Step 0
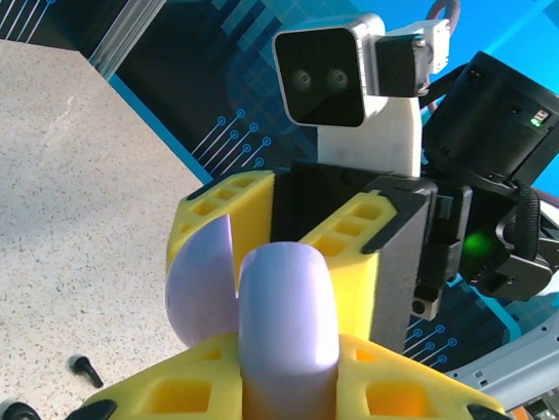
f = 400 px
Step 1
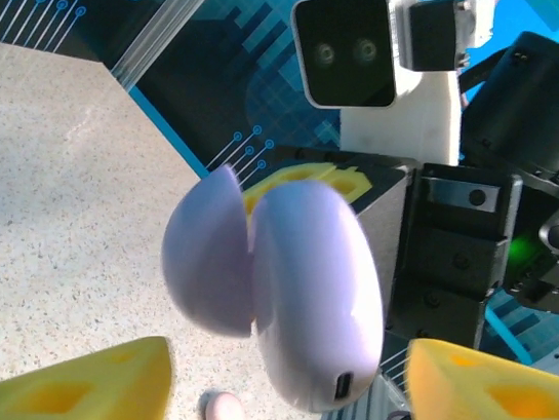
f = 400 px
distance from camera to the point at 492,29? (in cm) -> 63.4 cm
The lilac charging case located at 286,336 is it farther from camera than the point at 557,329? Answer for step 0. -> Nope
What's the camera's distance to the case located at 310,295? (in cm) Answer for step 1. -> 6.6 cm
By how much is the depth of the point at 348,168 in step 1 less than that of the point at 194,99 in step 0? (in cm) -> 65.4 cm
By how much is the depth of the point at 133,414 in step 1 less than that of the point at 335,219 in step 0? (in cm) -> 6.2 cm
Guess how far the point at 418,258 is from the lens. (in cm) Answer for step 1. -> 14.8 cm
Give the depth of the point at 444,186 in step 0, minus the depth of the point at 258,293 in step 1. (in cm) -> 9.1 cm
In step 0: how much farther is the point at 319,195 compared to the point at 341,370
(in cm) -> 11.3 cm
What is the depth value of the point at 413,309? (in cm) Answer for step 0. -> 17.9 cm
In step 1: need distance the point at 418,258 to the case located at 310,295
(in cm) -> 9.5 cm
